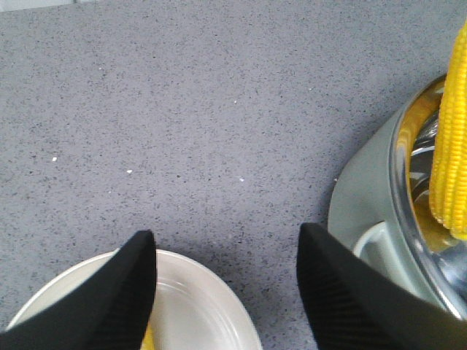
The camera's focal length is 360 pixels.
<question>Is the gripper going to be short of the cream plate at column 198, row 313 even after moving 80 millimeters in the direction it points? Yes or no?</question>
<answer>Yes.</answer>
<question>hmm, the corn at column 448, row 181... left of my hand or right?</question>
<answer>right</answer>
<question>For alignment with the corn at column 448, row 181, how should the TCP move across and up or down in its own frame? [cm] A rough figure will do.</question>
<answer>right: 16 and down: 4</answer>
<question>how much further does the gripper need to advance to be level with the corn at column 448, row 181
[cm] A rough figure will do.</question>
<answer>13</answer>
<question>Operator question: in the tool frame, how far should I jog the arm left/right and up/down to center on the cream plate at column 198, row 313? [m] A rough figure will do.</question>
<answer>left: 0.02 and down: 0.15</answer>
